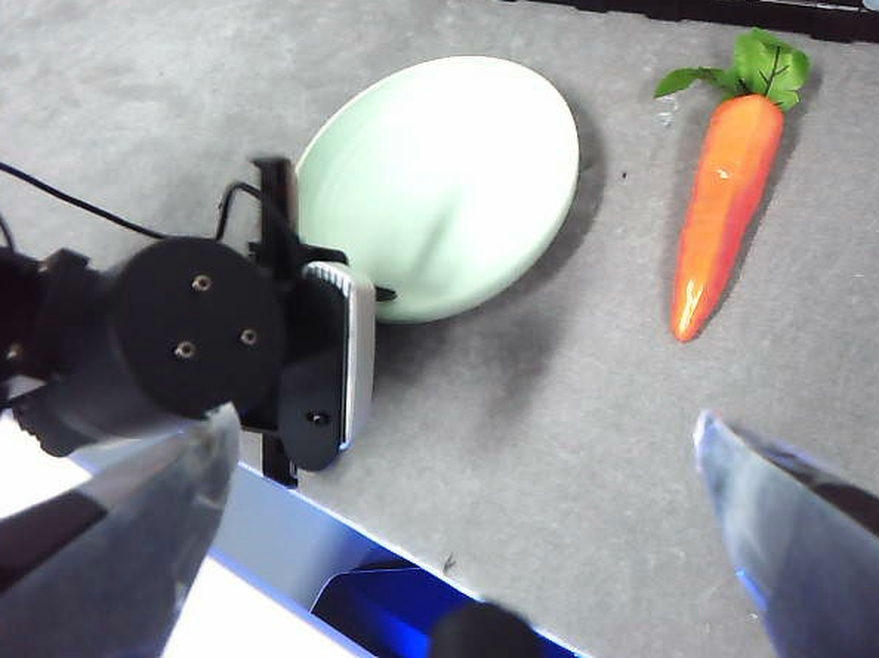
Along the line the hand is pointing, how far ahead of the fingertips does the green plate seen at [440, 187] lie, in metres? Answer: 0.331
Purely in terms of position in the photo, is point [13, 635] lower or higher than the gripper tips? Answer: lower
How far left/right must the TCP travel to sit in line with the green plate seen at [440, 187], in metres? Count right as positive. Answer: -0.022
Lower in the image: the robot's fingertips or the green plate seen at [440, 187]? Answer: the robot's fingertips
